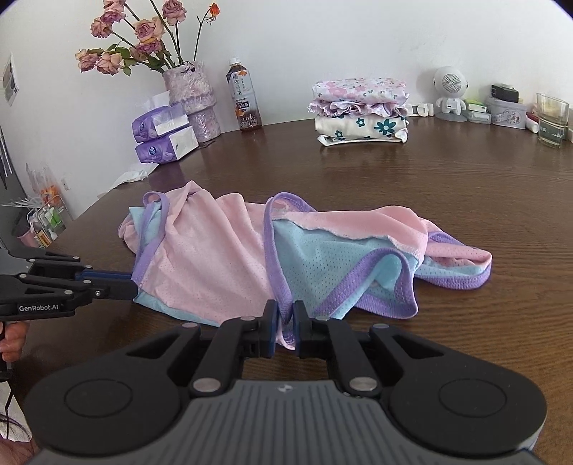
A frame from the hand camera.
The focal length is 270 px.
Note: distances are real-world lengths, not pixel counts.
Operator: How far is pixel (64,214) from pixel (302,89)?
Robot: 1797 millimeters
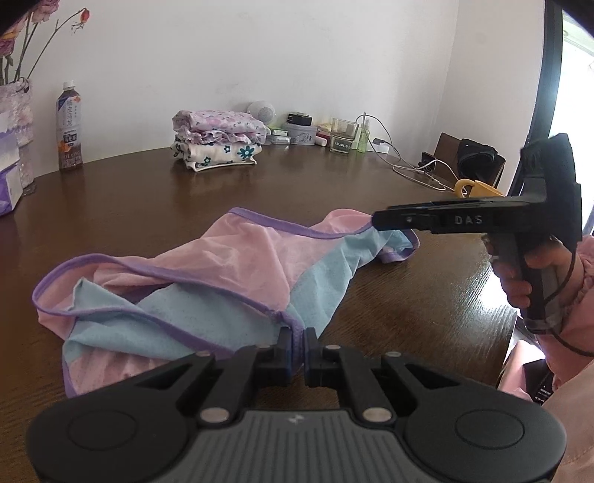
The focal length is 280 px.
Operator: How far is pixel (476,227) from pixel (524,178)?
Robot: 1663 millimeters
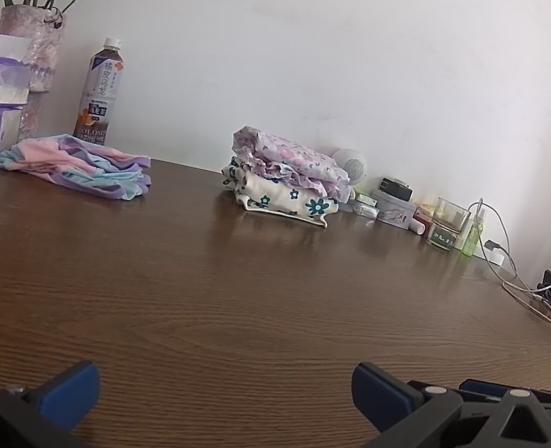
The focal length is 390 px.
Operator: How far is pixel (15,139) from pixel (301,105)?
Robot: 570 millimeters
